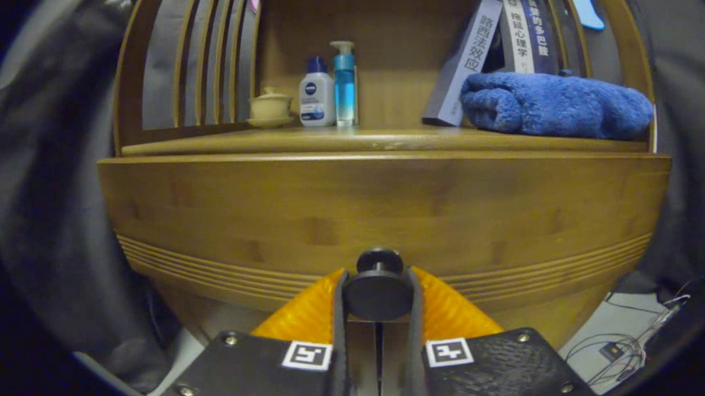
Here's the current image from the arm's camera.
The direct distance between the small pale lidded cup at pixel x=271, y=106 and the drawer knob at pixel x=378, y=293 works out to 16 inches.
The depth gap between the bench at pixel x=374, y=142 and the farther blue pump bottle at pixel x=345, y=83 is 10 inches.
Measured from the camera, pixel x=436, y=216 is 7 inches away.
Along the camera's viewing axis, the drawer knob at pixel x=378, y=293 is 5 inches out.
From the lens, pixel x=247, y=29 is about 17 inches away.
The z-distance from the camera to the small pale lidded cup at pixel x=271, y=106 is 17 inches.
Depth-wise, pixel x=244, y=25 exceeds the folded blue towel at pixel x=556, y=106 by 11 inches.
